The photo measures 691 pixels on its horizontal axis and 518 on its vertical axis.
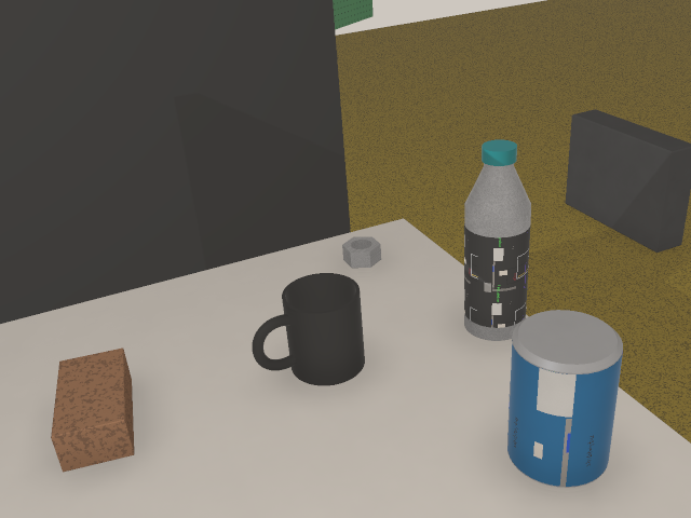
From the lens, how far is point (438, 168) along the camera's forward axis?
2.87 m

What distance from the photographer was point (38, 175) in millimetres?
947

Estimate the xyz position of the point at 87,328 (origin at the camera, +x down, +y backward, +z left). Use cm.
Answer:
(7.3, -76.7, 26.9)

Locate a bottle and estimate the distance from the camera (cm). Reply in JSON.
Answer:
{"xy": [496, 246], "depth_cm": 64.7}

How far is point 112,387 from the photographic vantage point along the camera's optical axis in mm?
613

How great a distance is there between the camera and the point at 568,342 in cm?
50.0

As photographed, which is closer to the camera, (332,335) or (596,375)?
(596,375)

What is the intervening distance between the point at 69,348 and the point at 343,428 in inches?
12.25

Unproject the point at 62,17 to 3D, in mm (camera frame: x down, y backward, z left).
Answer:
(-290, -883, 341)

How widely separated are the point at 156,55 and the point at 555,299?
137.4 centimetres

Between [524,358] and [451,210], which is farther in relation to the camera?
[451,210]

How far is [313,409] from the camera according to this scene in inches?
24.69

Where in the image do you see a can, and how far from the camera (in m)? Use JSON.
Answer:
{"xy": [563, 396], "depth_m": 0.488}

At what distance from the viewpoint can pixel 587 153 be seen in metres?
2.33

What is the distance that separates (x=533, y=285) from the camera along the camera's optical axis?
206.0 cm

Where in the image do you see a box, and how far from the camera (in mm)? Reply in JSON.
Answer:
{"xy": [93, 410], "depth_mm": 588}

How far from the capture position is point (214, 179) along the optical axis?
104.7 centimetres

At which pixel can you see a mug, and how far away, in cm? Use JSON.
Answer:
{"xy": [317, 335], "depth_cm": 62.8}

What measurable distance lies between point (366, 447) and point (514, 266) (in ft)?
0.69

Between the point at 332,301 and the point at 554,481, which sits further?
the point at 332,301

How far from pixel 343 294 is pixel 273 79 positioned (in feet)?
1.49
